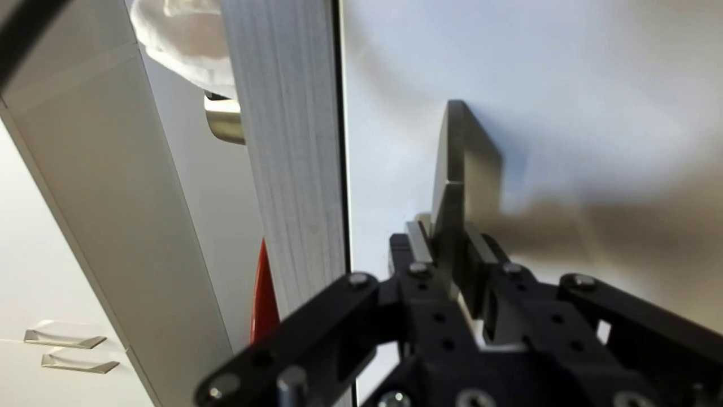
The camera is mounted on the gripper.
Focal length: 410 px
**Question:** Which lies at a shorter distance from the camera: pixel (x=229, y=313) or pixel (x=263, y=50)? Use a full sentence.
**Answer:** The nearer to the camera, of pixel (x=229, y=313) and pixel (x=263, y=50), is pixel (x=263, y=50).

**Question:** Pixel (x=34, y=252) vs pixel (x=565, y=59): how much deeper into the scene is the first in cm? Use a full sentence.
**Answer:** The front-to-back separation from pixel (x=565, y=59) back to pixel (x=34, y=252) is 56.7 centimeters.

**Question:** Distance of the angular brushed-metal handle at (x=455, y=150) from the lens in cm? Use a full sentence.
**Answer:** From the lens, the angular brushed-metal handle at (x=455, y=150) is about 13.6 centimeters away.

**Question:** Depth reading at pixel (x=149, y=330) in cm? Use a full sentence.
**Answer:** In this image, the depth of pixel (x=149, y=330) is roughly 91.4 centimeters.

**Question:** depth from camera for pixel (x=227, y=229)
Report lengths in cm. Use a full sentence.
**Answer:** Seen from the camera, pixel (x=227, y=229) lies at a depth of 103.6 centimeters.

